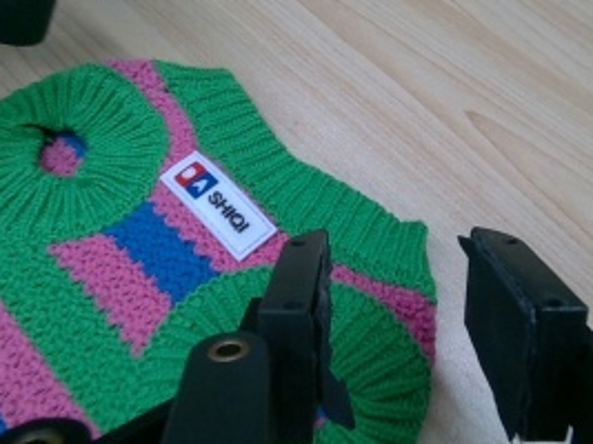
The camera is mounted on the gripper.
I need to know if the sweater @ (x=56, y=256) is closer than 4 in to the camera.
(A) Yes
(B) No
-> B
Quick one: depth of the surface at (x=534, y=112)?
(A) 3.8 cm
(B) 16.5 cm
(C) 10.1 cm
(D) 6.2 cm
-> B
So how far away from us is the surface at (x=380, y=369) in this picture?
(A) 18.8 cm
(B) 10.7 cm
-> B
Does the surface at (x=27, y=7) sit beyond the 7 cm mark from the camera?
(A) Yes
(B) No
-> A
